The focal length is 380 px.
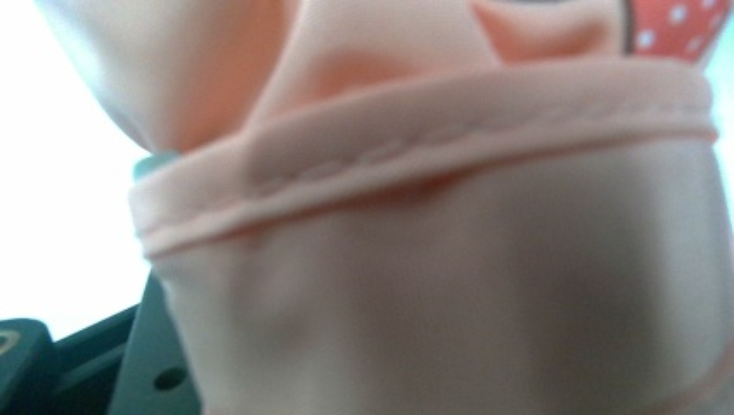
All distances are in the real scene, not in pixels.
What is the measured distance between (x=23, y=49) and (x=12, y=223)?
0.276ft

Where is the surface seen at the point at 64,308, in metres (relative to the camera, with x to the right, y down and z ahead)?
(-0.116, 0.039, 0.143)

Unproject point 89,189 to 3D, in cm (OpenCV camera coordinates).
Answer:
(-11.8, -0.8, 15.8)

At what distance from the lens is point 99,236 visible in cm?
15.3

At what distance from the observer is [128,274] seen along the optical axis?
0.148 meters

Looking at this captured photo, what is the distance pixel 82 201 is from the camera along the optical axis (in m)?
0.157

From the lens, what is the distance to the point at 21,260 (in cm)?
15.0

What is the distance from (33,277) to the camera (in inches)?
5.82

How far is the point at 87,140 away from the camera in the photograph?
0.535 feet

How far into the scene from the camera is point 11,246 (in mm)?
151

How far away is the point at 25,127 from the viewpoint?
165 millimetres

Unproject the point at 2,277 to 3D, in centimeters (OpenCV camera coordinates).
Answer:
(-14.4, 2.7, 14.7)

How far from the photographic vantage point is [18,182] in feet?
0.518
